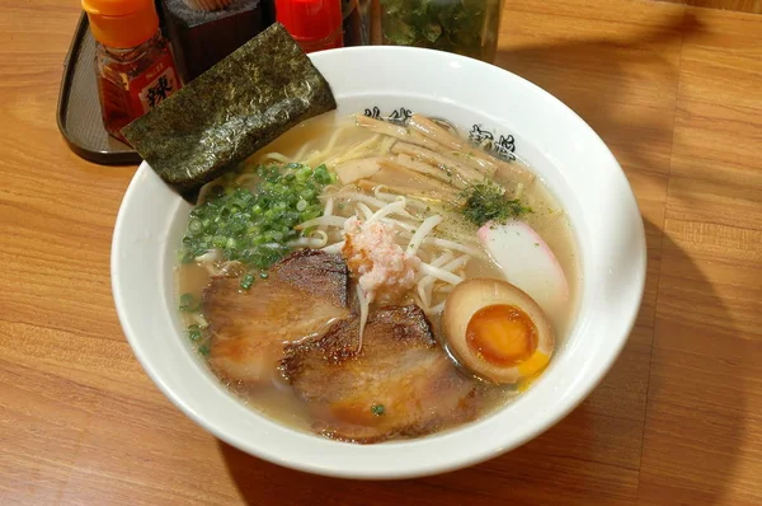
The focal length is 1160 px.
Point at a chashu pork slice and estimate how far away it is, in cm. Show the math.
Position in the image: (380, 379)
Endpoints: (281, 369), (474, 389)
Apparent size = √((474 - 281)² + (389 - 369)²) = 194 px
Real size ≈ 7.7 cm
Distance = focal length × real size / apparent size = 1160 × 7.7 / 194 = 46.0 cm
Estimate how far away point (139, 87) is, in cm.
56.4
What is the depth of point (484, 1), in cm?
57.0
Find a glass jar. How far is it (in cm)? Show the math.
Position in the image: (133, 82)
Endpoints: (103, 123), (164, 38)
Apparent size = √((164 - 103)² + (123 - 38)²) = 105 px
Real size ≈ 5.1 cm
Distance = focal length × real size / apparent size = 1160 × 5.1 / 105 = 56.3 cm
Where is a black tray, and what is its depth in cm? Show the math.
Position in the image: (86, 106)
Endpoints: (81, 14), (100, 163)
Apparent size = √((100 - 81)² + (163 - 14)²) = 150 px
Real size ≈ 7.8 cm
Distance = focal length × real size / apparent size = 1160 × 7.8 / 150 = 60.3 cm
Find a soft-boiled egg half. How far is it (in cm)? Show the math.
Position in the image: (497, 331)
Endpoints: (448, 295), (545, 365)
Apparent size = √((545 - 448)² + (365 - 295)²) = 120 px
Real size ≈ 4.8 cm
Distance = focal length × real size / apparent size = 1160 × 4.8 / 120 = 46.4 cm
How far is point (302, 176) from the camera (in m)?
0.538
